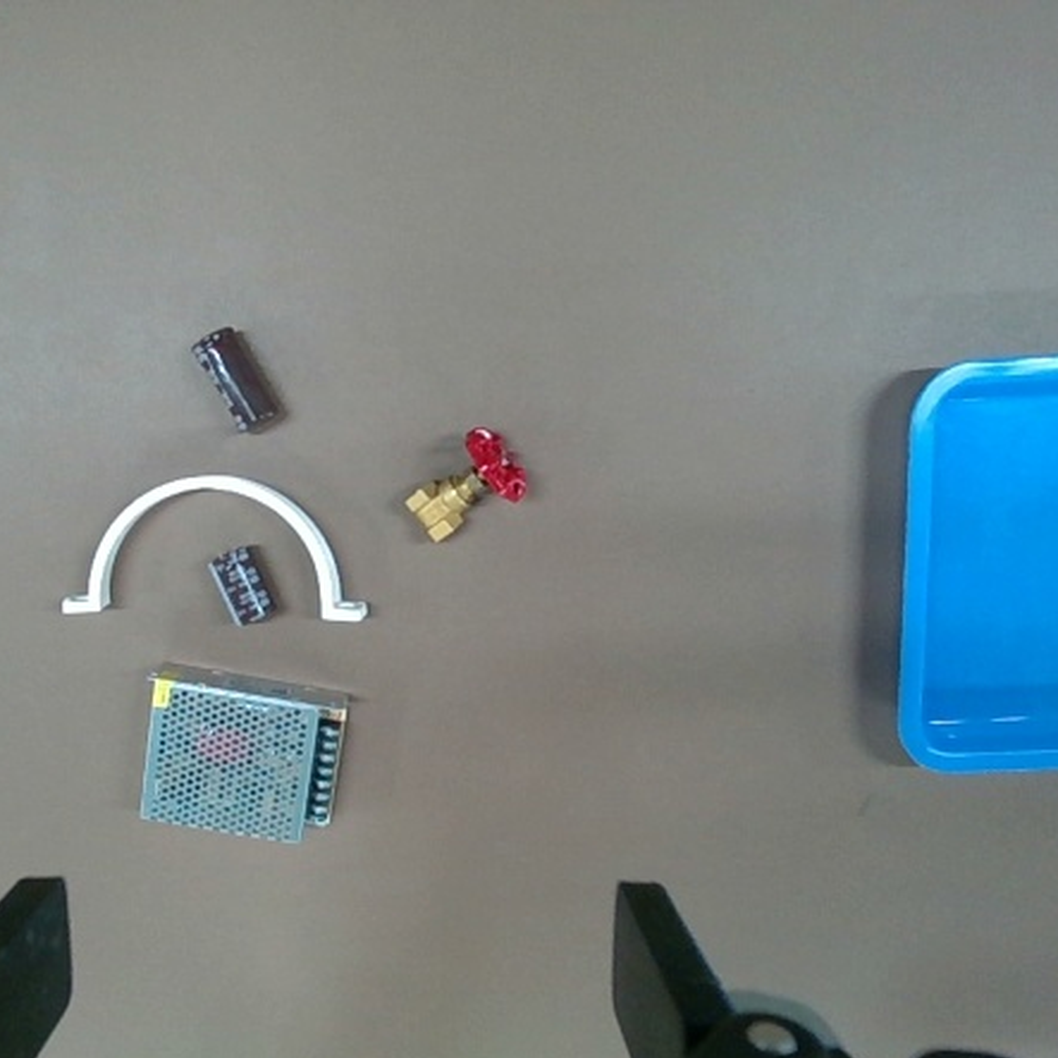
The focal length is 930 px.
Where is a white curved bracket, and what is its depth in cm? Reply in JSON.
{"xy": [330, 591], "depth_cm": 60.6}
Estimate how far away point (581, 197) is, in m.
0.575
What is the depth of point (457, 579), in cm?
62.1
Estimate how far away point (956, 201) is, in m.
0.568
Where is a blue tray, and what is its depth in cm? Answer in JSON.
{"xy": [1030, 476], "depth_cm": 59.3}
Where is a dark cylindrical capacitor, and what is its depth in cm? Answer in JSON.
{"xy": [225, 357], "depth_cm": 58.1}
